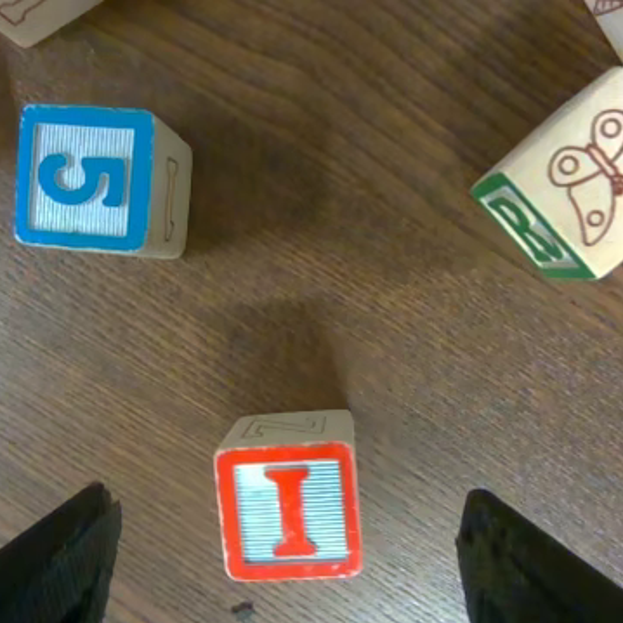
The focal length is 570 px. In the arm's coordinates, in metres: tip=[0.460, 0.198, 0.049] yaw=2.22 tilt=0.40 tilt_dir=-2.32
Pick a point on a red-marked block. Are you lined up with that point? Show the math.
Red-marked block: pixel (287, 493)
Where the gripper would land: (293, 474)
Gap right in the image: about -0.001 m
Gap up in the image: about -0.004 m
Image right, in the arm's axes = (cos(yaw), sin(yaw)) = (cos(2.22), sin(2.22)) = (-0.605, 0.797)
Image up, in the arm's axes = (-sin(yaw), cos(yaw)) = (-0.797, -0.605)
Move = gap right * image right + gap up * image up = -0.001 * (-0.605, 0.797) + (-0.004) * (-0.797, -0.605) = (0.004, 0.002) m
Goal = tip + move = (0.460, 0.198) + (0.004, 0.002) = (0.464, 0.200) m
Distance to move = sqrt(0.004^2 + 0.002^2) = 0.004 m
Lined up (within 0.02 m)? 0.004 < 0.02, so yes
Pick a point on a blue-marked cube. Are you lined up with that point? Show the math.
Blue-marked cube: pixel (106, 162)
Where the gripper would land: (293, 474)
Gap right in the image: about -0.039 m
Gap up in the image: about 0.065 m
Image right, in the arm's axes = (cos(yaw), sin(yaw)) = (cos(2.22), sin(2.22)) = (-0.605, 0.797)
Image up, in the arm's axes = (-sin(yaw), cos(yaw)) = (-0.797, -0.605)
Move = gap right * image right + gap up * image up = -0.039 * (-0.605, 0.797) + 0.065 * (-0.797, -0.605) = (-0.028, -0.070) m
Goal = tip + move = (0.460, 0.198) + (-0.028, -0.070) = (0.432, 0.128) m
Distance to move = sqrt((-0.028)^2 + (-0.070)^2) = 0.075 m
Lined up (within 0.02 m)? 0.075 >= 0.02, so no
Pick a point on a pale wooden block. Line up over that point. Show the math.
Pale wooden block: pixel (608, 172)
Where the gripper would land: (293, 474)
Gap right in the image: about 0.062 m
Gap up in the image: about 0.061 m
Image right, in the arm's axes = (cos(yaw), sin(yaw)) = (cos(2.22), sin(2.22)) = (-0.605, 0.797)
Image up, in the arm's axes = (-sin(yaw), cos(yaw)) = (-0.797, -0.605)
Move = gap right * image right + gap up * image up = 0.062 * (-0.605, 0.797) + 0.061 * (-0.797, -0.605) = (-0.086, 0.013) m
Goal = tip + move = (0.460, 0.198) + (-0.086, 0.013) = (0.374, 0.211) m
Distance to move = sqrt((-0.086)^2 + 0.013^2) = 0.087 m
Lined up to begin with (within 0.02 m)? 0.087 >= 0.02, so no
